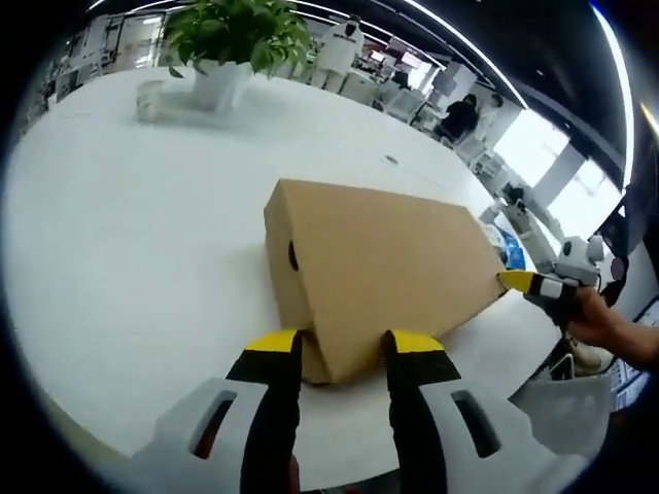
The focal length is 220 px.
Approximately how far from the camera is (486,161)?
374.8cm

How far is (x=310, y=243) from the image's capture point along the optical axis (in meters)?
0.143

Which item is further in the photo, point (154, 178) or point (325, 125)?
point (325, 125)

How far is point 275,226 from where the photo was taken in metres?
0.170

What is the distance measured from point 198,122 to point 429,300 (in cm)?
49.5

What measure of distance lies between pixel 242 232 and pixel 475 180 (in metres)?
1.077

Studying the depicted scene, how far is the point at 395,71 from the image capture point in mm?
2210

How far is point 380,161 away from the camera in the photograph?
1.664ft

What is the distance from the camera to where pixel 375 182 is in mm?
425

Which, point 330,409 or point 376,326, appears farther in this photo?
point 330,409

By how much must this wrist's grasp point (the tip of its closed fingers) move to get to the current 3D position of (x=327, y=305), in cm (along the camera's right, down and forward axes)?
(-0.3, -1.1, -0.1)

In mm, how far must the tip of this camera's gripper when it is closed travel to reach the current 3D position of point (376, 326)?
26

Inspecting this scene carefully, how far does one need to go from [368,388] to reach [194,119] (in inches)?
21.47

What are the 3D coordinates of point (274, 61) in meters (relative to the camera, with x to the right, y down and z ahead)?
(-0.130, -0.359, 0.320)

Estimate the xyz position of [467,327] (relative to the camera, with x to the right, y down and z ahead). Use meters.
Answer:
(0.201, 0.139, 0.274)

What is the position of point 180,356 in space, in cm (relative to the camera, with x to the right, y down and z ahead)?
(-13.3, 10.0, 12.7)

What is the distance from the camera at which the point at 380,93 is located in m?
2.530

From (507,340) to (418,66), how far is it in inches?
146.89

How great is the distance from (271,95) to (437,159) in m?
0.671

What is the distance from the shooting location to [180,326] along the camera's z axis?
143 mm

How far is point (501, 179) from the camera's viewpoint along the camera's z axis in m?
3.719

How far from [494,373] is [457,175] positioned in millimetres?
759

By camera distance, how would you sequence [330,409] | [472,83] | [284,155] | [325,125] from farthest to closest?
[472,83], [325,125], [284,155], [330,409]

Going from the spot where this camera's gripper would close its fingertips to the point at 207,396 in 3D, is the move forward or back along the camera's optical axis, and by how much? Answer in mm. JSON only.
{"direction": "back", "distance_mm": 75}

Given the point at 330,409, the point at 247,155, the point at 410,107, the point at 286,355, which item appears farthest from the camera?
the point at 410,107

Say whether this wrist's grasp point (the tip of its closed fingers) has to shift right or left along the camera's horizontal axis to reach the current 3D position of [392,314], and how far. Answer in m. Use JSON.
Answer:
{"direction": "right", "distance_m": 0.039}

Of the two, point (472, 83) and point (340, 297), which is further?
point (472, 83)
